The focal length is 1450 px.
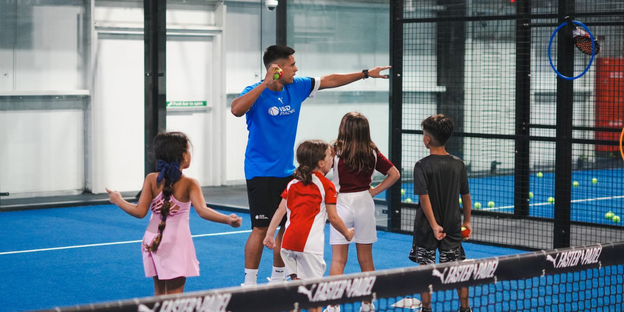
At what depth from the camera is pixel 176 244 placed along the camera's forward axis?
24.4 feet

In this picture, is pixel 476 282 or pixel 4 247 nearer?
pixel 476 282

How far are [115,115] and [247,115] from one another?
11.2m

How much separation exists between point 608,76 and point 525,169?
3.31 meters

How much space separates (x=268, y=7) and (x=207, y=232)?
3.58 metres

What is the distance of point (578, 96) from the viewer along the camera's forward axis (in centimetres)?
2636

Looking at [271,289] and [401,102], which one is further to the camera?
[401,102]

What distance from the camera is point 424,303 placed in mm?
7056

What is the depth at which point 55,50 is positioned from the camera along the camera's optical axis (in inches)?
756

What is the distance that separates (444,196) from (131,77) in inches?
480

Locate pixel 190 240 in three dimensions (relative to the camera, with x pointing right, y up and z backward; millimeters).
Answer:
(-642, -445, -7609)

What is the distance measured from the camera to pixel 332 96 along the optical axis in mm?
17198

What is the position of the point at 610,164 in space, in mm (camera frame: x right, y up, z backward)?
(5781, -170, -28018)

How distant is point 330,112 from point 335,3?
51.5 inches

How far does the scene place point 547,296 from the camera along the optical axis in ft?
33.3

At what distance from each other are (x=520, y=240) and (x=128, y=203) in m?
7.77

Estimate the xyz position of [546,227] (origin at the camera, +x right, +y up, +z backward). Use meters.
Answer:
(2.29, -0.70, -14.10)

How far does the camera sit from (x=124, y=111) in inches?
809

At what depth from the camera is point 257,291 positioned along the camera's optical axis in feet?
14.2

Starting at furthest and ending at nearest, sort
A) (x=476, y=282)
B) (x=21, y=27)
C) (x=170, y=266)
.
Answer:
1. (x=21, y=27)
2. (x=170, y=266)
3. (x=476, y=282)

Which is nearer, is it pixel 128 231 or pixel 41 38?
pixel 128 231

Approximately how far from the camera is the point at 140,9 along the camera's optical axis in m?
20.5

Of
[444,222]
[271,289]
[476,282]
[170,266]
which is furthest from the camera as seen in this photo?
[444,222]
